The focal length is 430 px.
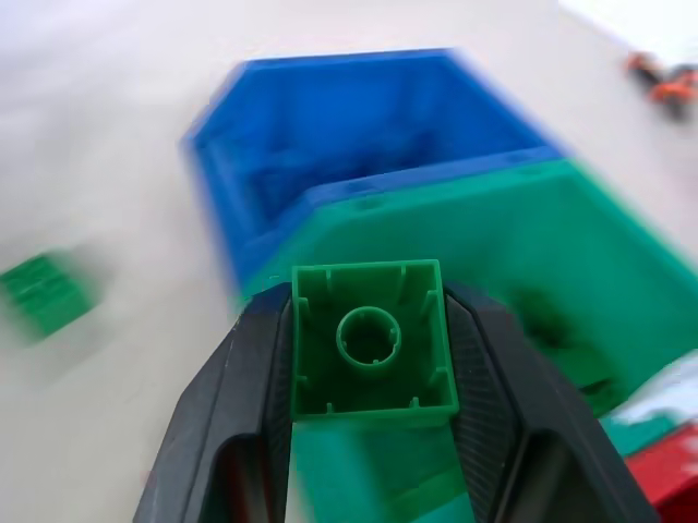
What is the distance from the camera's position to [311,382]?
85mm

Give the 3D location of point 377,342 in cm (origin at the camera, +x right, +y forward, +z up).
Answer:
(0.8, 9.5, -1.8)

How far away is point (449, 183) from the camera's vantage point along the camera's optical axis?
19.2cm

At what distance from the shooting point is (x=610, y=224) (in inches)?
8.22

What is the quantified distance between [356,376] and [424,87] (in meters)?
0.256

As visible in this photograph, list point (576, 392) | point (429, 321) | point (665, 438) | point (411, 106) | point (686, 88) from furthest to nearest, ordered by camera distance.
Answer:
1. point (686, 88)
2. point (411, 106)
3. point (665, 438)
4. point (429, 321)
5. point (576, 392)

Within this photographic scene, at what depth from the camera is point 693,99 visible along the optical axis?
47.9 centimetres

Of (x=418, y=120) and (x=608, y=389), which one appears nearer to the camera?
(x=608, y=389)

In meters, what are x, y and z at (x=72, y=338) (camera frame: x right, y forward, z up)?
(-0.140, 0.221, -0.040)

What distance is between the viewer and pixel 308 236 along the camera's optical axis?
0.554 feet

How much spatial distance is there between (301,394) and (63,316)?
18.6 cm

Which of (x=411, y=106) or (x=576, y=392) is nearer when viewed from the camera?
(x=576, y=392)

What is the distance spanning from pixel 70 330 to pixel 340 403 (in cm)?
20.0

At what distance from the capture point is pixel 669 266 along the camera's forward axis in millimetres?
190

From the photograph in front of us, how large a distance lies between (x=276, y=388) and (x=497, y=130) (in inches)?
9.64

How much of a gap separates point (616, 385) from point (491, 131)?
0.159 meters

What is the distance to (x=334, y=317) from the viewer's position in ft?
0.310

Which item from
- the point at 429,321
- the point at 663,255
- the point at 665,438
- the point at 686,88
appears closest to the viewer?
the point at 429,321

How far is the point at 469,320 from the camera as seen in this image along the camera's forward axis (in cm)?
7.4

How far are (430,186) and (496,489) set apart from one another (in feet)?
0.467

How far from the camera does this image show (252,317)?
7.6cm

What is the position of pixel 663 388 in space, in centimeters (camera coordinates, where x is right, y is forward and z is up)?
(11.5, 15.2, -4.6)

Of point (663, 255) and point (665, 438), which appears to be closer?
point (665, 438)
